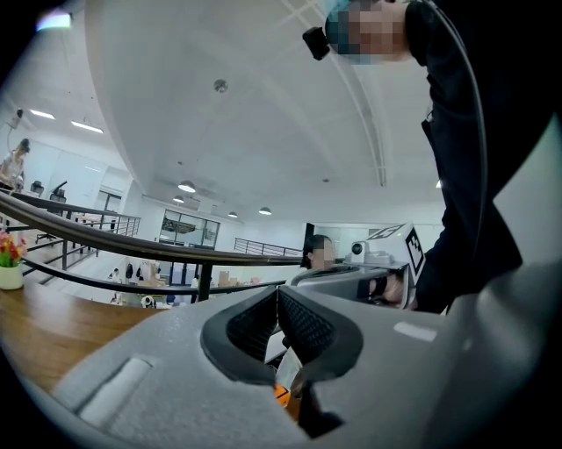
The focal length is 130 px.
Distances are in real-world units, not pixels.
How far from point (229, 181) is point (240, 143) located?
2.113m

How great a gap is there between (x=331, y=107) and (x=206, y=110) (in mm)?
2553

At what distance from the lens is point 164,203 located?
5594 millimetres

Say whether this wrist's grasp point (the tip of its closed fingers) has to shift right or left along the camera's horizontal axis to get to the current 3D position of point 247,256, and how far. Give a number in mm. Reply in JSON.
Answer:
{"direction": "left", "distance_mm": 227}

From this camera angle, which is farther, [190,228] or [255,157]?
[190,228]

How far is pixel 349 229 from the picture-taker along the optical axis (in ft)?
19.622

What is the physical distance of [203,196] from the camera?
6.106 metres

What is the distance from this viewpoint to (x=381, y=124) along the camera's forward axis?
1.773 meters

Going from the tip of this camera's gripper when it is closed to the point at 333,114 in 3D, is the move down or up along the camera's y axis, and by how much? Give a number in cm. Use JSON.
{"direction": "up", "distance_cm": 221.6}

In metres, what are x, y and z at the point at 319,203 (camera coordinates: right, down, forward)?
(1.638, -0.856, 5.337)

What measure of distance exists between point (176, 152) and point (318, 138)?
4.178 m

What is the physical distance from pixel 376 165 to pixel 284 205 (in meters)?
4.203

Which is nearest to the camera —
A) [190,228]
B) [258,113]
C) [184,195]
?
[258,113]

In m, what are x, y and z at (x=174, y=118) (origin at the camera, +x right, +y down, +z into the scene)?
(-2.498, -2.494, 2.140)

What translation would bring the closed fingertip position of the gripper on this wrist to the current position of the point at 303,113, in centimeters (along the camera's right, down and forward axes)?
(46.7, -226.9, 208.1)

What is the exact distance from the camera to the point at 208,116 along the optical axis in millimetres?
2249

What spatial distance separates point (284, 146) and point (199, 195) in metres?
5.259

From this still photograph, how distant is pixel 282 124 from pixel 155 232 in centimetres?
754.0

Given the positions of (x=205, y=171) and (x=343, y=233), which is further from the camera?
(x=343, y=233)

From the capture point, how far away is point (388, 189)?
3.815 metres

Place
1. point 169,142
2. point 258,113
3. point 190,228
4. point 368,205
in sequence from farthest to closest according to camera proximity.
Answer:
point 190,228
point 368,205
point 169,142
point 258,113

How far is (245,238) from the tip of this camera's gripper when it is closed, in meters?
7.763

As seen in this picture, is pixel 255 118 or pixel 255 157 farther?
pixel 255 157

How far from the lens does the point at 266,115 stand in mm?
2306

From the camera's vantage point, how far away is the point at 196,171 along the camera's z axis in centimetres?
432.7

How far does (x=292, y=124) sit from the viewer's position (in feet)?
8.174

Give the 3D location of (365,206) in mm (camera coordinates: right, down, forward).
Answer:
(3115, -619, 4296)
